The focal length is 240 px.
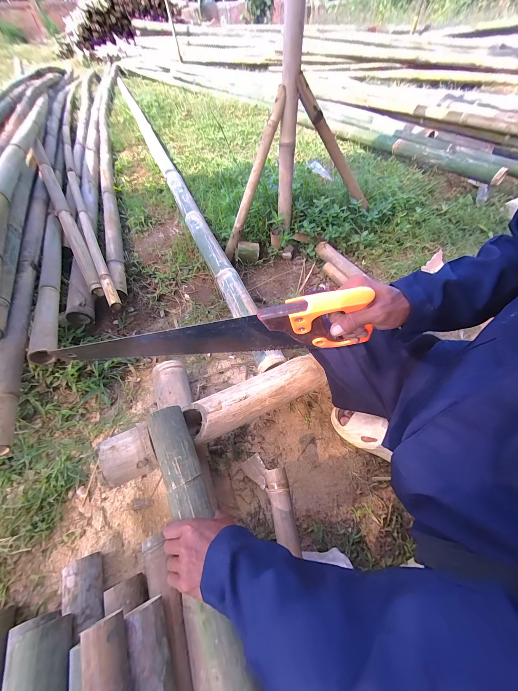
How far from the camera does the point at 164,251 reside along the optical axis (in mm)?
1031

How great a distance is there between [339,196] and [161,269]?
83.0 centimetres

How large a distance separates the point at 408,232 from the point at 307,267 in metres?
0.513

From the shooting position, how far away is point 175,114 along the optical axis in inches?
73.05

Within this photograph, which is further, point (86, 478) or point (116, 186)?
point (116, 186)

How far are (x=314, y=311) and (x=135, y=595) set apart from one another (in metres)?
0.546

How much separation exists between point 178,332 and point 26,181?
1229 millimetres

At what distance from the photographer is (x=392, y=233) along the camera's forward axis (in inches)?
42.72

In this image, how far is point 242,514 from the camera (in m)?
0.506

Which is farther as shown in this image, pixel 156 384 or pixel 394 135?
pixel 394 135

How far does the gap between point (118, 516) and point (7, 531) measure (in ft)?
0.657

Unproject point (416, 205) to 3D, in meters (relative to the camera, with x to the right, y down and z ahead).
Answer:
(0.769, -0.684, 1.170)

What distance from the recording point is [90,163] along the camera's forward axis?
1469 mm

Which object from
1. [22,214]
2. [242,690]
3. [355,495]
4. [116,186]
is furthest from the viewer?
[116,186]

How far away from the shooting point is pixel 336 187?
1079 millimetres

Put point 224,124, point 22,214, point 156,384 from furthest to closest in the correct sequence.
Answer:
point 224,124 → point 22,214 → point 156,384

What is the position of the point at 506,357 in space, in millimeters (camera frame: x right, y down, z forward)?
(229, 11, 222)

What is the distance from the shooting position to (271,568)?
27.6cm

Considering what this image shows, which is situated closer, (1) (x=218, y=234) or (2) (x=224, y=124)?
(1) (x=218, y=234)

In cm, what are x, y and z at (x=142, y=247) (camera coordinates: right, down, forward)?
(-51.4, -43.0, 105.2)

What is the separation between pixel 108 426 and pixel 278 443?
1.442 feet

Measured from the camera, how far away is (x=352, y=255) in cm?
105.9

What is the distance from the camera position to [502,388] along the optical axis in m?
0.222
